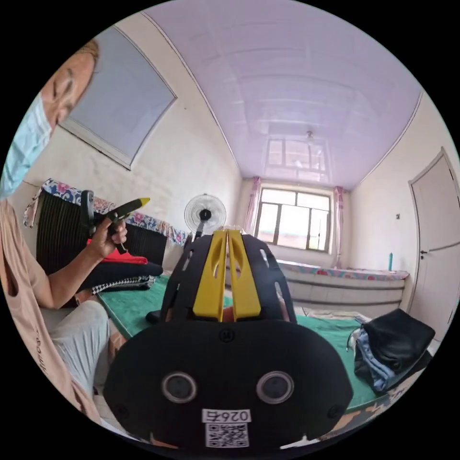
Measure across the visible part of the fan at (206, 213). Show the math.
True size ≈ 67.6 cm
Edges: (187, 224), (222, 204)
Size in pixels = √((222 − 187)² + (224 − 204)²) = 40 px
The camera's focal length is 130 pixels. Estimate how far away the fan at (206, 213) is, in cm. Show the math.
Depth = focal length × true size ÷ size in pixels = 130 × 67.6 ÷ 40 = 219.7 cm
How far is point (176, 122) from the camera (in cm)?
199.4
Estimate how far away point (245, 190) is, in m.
5.67
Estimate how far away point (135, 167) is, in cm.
156.7
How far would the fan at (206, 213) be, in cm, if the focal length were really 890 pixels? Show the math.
Depth = focal length × true size ÷ size in pixels = 890 × 67.6 ÷ 40 = 1504.1 cm
